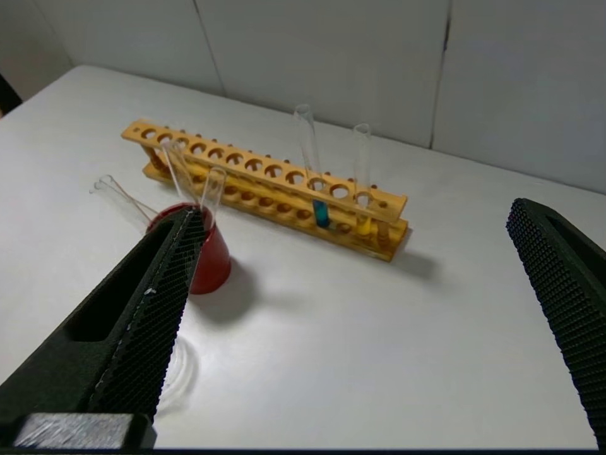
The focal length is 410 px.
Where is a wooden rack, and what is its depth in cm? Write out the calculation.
Pixel: (274, 204)
Edge pixels: (122, 133), (406, 232)
Apparent span = √((406 − 122)² + (232 − 133)²) = 301 px
Actual span ≈ 41.3 cm
Depth = focal length × actual span ÷ apparent span = 410 × 41.3 ÷ 301 = 56.3 cm
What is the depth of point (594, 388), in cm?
8.5
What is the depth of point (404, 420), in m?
0.405
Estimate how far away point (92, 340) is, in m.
0.082
